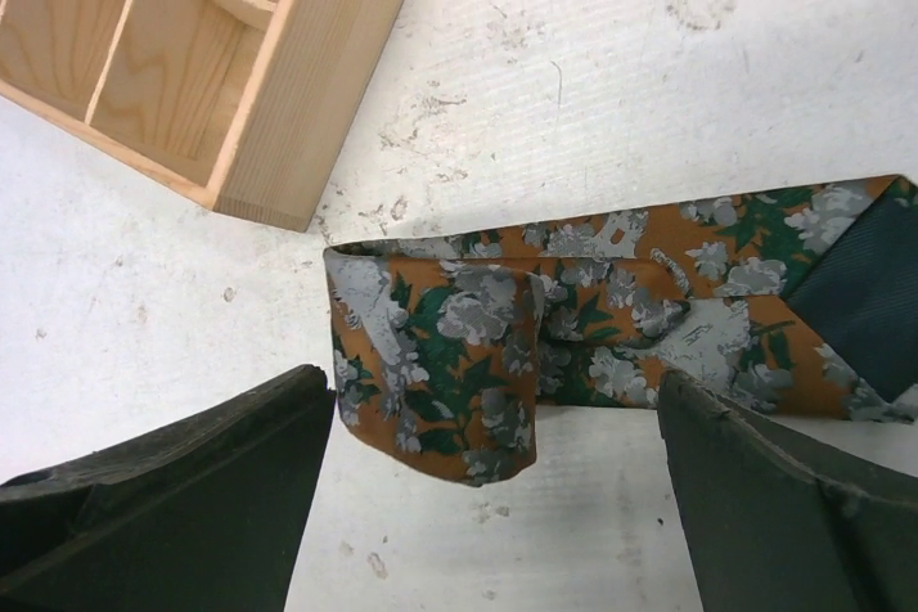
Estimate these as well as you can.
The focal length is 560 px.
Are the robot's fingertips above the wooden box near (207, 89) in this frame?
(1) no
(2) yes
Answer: 1
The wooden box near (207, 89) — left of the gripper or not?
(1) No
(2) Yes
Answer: 2
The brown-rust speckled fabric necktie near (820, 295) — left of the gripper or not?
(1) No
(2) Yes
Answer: 1
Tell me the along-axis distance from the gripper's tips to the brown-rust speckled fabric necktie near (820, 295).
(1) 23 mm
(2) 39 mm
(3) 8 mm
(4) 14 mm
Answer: 2
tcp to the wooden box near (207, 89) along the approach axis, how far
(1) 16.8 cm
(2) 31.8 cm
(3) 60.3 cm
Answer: 1
